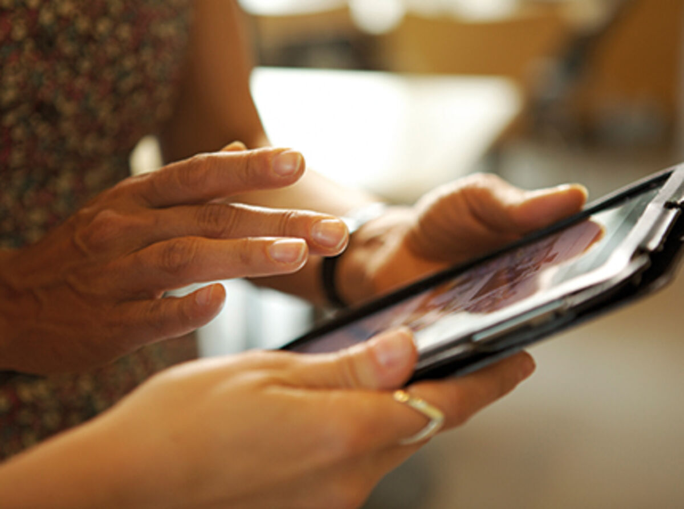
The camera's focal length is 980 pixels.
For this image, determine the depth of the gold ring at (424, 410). Looks like 36.5 centimeters.
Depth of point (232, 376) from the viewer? That's 35.8 centimeters.
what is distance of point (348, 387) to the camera Maybe 36.3 centimeters.
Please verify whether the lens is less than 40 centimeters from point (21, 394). No.
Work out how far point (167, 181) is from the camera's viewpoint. 40.4 centimeters from the camera.
